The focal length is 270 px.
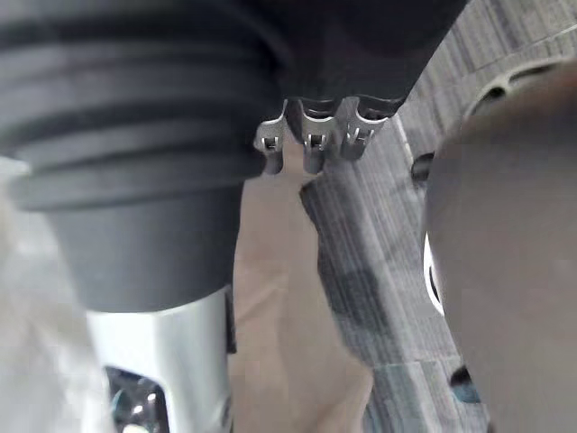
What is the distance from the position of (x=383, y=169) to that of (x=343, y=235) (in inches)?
7.13

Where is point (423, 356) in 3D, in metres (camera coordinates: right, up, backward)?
(0.337, -0.308, -0.647)

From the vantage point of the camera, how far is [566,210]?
0.095 m

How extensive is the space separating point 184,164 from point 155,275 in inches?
0.78

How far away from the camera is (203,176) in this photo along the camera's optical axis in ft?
0.153

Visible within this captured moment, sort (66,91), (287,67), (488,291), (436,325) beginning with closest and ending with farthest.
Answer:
(66,91), (287,67), (488,291), (436,325)

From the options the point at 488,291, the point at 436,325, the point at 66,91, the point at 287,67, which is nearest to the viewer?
the point at 66,91

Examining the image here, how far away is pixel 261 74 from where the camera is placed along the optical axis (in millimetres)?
54

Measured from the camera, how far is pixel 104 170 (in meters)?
0.042

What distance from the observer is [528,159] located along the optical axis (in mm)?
109

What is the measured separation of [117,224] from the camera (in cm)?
4.4

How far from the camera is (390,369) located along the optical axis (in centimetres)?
67.8

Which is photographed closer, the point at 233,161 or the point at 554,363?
the point at 233,161

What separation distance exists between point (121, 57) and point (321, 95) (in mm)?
68

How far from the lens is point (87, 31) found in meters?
0.038

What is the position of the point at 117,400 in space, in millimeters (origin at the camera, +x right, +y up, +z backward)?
(-35, -38, -59)

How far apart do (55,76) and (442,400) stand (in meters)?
0.843

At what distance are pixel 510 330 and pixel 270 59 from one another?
0.121 m

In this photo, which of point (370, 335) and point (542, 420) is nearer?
point (542, 420)

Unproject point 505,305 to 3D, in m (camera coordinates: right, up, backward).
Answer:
(0.084, -0.029, -0.102)

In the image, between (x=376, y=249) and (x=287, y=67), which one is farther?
(x=376, y=249)

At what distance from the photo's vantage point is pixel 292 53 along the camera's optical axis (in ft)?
0.224

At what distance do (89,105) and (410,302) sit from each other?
2.347 ft
